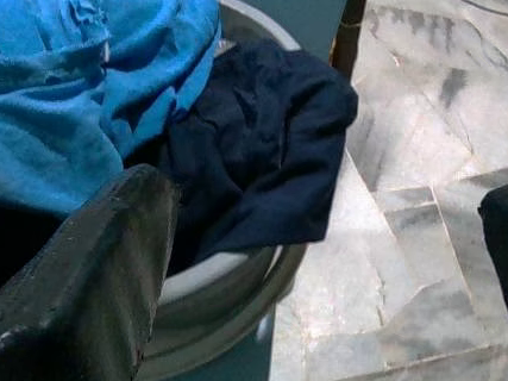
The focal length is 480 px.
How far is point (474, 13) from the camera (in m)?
1.45
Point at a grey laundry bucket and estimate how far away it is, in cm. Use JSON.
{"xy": [238, 294], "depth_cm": 39.6}
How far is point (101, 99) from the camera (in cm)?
29.2
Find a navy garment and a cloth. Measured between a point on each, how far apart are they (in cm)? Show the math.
Navy garment: pixel (255, 155), depth ≈ 33.5 cm
Cloth: pixel (56, 62), depth ≈ 26.8 cm
Offset across the image ≈ 11.7 cm
Depth offset = 33.5 − 26.8 = 6.7 cm
Straight-line distance = √(offset across the image² + depth offset²) = √(11.7² + 6.7²) = 13.5 cm
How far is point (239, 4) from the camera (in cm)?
44.5
